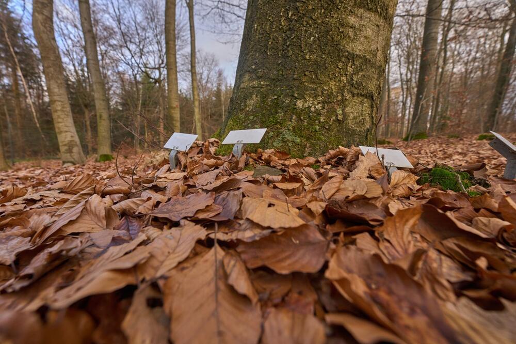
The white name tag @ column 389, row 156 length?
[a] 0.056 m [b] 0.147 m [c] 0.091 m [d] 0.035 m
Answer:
[c]
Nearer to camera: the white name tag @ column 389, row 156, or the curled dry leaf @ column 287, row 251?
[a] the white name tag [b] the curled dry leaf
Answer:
[b]
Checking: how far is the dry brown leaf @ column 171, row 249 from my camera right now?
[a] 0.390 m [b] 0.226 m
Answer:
[b]
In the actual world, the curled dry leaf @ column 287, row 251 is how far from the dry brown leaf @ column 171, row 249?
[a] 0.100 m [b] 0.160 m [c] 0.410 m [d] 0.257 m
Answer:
[a]
